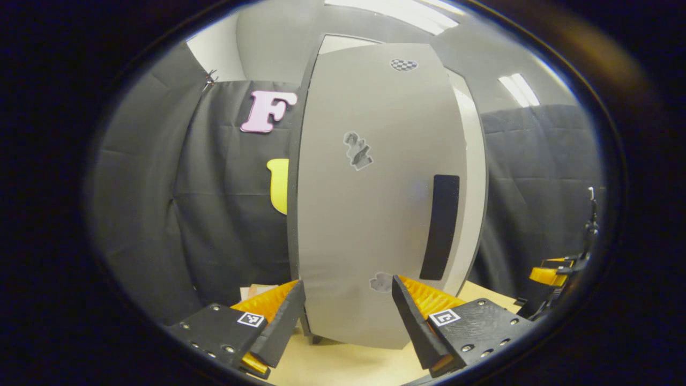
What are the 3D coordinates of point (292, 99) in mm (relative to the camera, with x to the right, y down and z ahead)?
(-306, -656, 845)

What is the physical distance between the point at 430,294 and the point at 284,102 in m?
1.100

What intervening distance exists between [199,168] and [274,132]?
0.477 metres

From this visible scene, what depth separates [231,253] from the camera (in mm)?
699

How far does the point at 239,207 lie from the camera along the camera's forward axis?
738mm

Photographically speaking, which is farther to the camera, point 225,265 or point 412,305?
point 225,265

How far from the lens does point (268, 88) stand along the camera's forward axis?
79.1cm

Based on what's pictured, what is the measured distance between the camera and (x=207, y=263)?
2.074ft

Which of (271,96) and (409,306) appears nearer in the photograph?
(409,306)

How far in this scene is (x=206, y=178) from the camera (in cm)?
66.9

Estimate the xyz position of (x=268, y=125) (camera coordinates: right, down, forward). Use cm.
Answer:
(-41.2, -43.5, 80.4)

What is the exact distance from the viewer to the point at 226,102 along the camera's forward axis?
0.696 metres

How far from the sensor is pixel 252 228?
0.756 metres

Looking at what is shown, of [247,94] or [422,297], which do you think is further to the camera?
[247,94]

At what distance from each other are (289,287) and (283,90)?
1.142m

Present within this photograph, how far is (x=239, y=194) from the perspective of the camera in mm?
741

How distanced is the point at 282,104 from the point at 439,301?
1.096 meters

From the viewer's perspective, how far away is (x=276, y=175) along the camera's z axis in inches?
31.97

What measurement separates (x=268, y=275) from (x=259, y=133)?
0.870 meters

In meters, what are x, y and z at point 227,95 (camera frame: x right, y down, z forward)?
(-0.723, -0.709, 0.693)

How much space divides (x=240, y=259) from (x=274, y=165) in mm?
584
